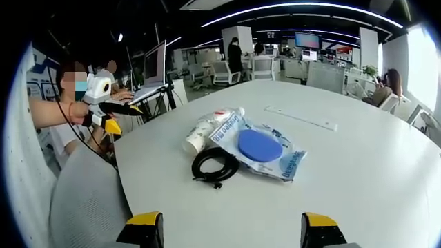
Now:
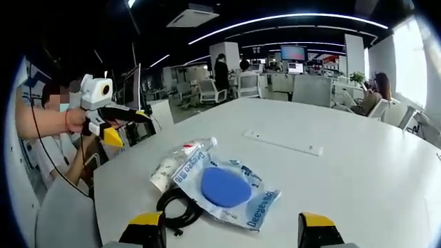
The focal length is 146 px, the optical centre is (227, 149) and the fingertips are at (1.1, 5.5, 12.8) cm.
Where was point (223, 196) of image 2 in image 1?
[258, 152]
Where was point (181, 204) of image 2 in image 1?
[217, 162]
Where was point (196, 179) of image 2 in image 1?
[233, 139]
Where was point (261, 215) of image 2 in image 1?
[294, 168]
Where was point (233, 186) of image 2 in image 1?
[267, 144]
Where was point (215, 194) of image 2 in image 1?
[251, 151]
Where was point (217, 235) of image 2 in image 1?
[255, 185]
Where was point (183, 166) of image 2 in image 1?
[220, 127]
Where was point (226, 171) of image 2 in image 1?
[260, 133]
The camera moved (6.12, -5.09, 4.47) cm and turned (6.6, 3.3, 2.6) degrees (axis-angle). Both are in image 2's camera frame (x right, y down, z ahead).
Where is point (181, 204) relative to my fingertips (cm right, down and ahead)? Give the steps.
Match in image 1: (217, 162)
Lens distortion: too large to triangulate
Depth by eye ≈ 30.1 cm
Right of the camera ≈ -10.4 cm
Down from the camera ≈ 12.5 cm
Offset = (right, down, depth) - fingertips = (-10.4, 12.5, 30.1) - (1.1, 5.5, 12.8) = (-11.5, 7.0, 17.3) cm
Would closing now pinch that exact spot? no
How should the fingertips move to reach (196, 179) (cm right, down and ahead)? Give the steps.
Match in image 1: (233, 139)
Lens distortion: small
With the camera's turn undone = (233, 139) rotated by (-6.6, -3.3, -2.6) degrees = (225, 156)
Shift in x = 225 - 196 = 29 px
Pixels from centre = 225 - 227 = -2 px
Depth = (focal length × move right - pixels from centre × move ahead) / shift = (146 × 6.12 - (-2) × 4.47) / 29 = (893.52 - (-8.94)) / 29 = 902.46 / 29 = 31.1 cm
Right of the camera ≈ -6.9 cm
Down from the camera ≈ 6.7 cm
Offset = (right, down, depth) - fingertips = (-6.9, 6.7, 31.1) - (1.1, 5.5, 12.8) = (-8.0, 1.2, 18.3) cm
Would closing now pinch that exact spot? no
